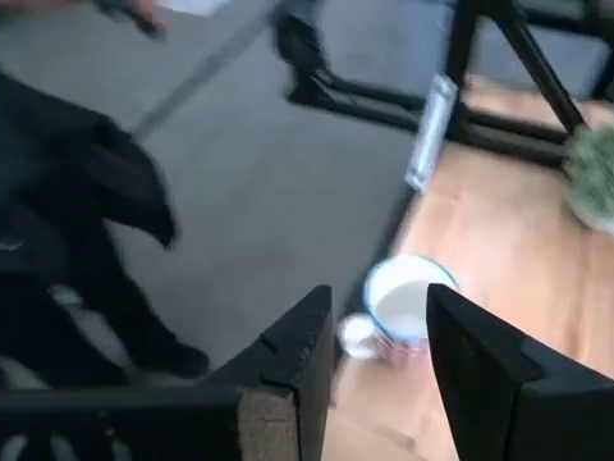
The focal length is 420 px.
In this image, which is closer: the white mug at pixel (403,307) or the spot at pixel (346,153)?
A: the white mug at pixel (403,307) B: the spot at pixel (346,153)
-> A
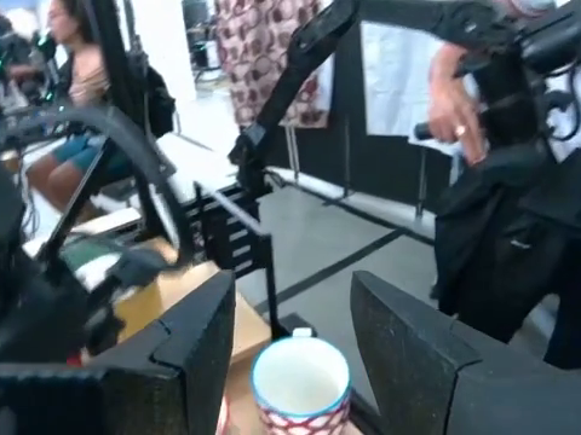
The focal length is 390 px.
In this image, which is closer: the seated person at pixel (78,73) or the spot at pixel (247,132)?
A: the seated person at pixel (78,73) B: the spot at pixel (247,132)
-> B
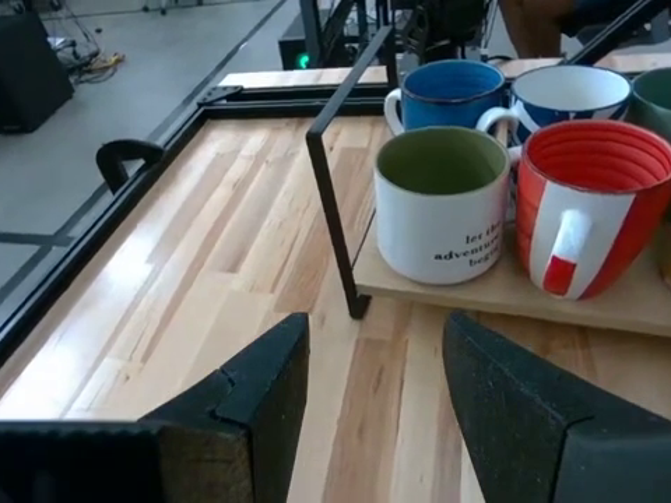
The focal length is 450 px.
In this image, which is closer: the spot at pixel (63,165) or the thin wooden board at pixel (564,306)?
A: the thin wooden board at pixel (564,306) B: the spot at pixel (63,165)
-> A
